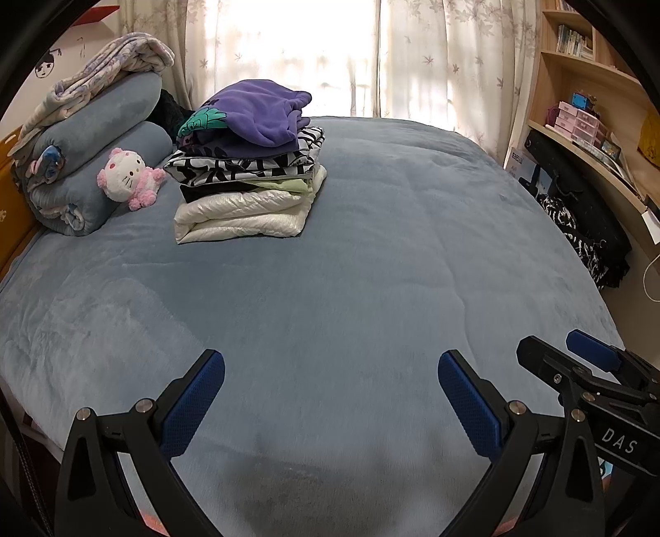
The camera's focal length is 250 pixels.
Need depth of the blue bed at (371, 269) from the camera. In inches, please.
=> 16.6 inches
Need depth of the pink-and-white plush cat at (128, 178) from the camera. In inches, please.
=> 19.6 inches
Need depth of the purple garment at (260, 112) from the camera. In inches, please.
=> 15.5 inches
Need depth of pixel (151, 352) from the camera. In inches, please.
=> 11.6 inches
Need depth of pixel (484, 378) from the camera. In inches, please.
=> 11.3 inches
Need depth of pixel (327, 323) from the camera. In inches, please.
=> 13.8 inches
